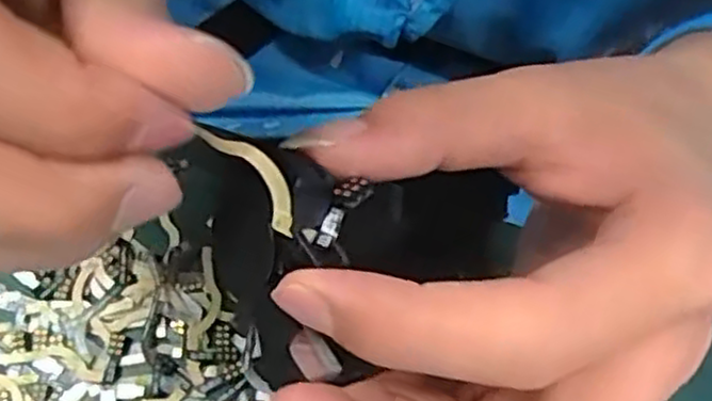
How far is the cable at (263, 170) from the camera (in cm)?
14.2
